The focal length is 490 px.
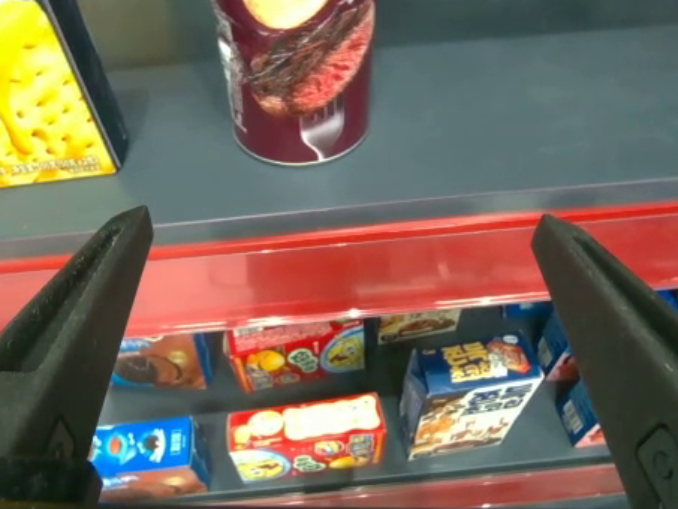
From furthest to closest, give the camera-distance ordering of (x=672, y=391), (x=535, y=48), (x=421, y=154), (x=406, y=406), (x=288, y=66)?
(x=406, y=406) → (x=535, y=48) → (x=421, y=154) → (x=288, y=66) → (x=672, y=391)

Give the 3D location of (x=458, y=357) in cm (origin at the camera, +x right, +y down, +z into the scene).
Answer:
(10.3, 8.9, 43.1)

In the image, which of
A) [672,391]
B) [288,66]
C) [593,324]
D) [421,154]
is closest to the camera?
[672,391]

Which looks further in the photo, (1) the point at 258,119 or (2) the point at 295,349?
(2) the point at 295,349

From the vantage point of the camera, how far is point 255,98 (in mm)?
197

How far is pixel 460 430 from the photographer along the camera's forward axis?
48.0cm

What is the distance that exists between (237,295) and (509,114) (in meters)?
0.156

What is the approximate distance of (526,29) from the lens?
0.977 ft

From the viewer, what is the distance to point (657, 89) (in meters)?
0.257

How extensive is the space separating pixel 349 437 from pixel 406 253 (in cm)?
31.2

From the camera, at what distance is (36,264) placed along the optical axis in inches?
7.47

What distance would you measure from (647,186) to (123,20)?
31.3 cm

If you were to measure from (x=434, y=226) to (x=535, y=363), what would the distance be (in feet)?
0.933

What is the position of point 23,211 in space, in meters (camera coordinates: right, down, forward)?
(-0.136, -0.018, 0.200)

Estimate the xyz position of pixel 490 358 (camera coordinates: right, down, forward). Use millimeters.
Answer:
(129, 90, 431)

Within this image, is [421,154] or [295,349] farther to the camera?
[295,349]

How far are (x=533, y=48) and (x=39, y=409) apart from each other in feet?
0.975

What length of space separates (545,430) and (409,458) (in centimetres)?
15.5

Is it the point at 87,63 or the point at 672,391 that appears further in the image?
the point at 87,63

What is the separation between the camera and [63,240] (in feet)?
0.632

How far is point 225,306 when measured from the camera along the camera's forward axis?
0.203 metres

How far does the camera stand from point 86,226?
0.196 meters

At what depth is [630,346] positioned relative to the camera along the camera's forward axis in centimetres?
9.1
